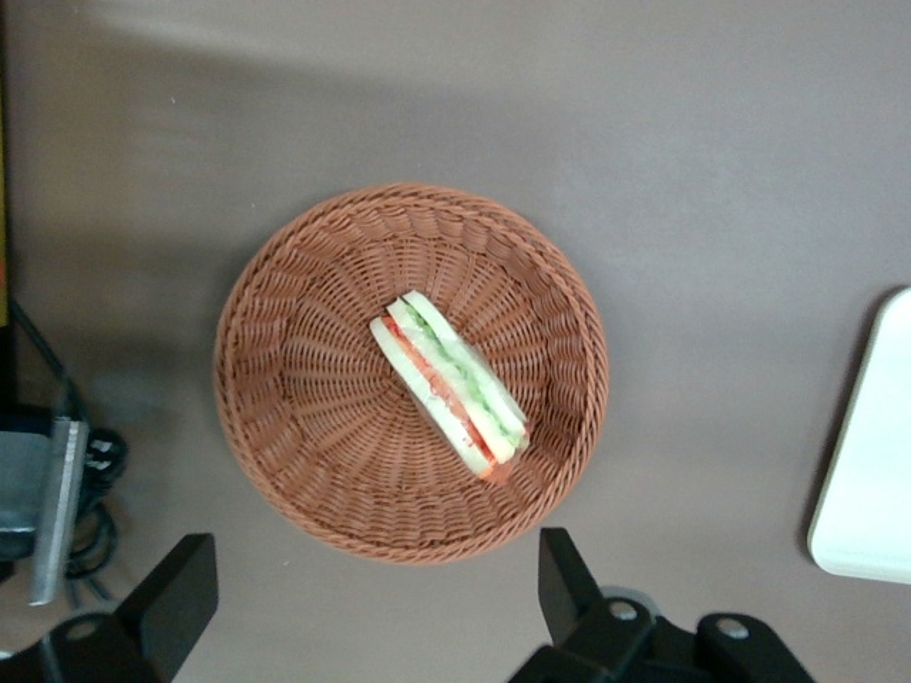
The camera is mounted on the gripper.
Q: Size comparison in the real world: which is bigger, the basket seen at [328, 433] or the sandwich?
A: the basket
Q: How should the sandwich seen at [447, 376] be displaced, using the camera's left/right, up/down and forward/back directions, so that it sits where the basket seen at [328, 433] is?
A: left 10.2 centimetres, down 5.2 centimetres and forward 9.2 centimetres
